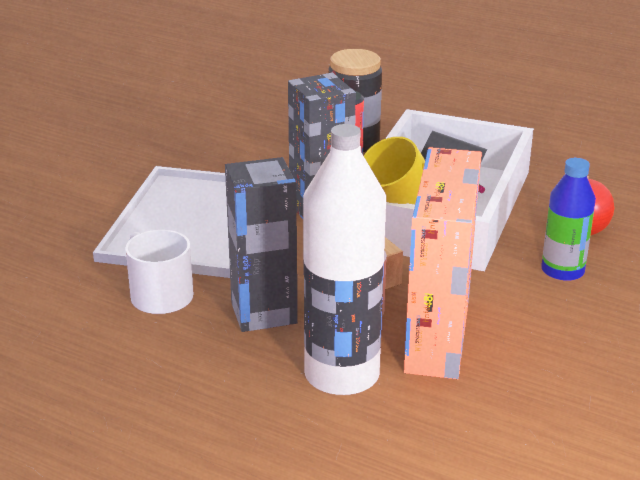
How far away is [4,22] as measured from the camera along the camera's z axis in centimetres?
227.9

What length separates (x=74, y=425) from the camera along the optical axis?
1.218 m

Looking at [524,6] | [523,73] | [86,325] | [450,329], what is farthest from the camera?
[524,6]

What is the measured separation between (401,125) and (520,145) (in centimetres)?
18.4

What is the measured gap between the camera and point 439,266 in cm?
121.2

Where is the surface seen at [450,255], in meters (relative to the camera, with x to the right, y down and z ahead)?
(0.141, 0.017, 1.202)

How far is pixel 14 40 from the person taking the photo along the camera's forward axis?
86.37 inches

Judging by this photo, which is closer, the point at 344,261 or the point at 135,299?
the point at 344,261

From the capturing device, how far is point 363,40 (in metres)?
2.197

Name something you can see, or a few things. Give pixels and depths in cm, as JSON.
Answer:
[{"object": "mug", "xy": [159, 278], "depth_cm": 137.2}, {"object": "bottle", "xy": [343, 269], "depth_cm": 117.5}]

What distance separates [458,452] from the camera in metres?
1.182

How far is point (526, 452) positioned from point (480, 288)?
1.025ft

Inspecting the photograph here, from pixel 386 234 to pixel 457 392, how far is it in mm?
310

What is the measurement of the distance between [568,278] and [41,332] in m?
0.680

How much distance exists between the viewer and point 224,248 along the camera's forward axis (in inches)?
60.08

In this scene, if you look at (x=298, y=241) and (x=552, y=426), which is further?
(x=298, y=241)

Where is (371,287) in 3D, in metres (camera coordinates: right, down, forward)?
(0.056, 0.051, 1.200)

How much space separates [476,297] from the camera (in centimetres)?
143.1
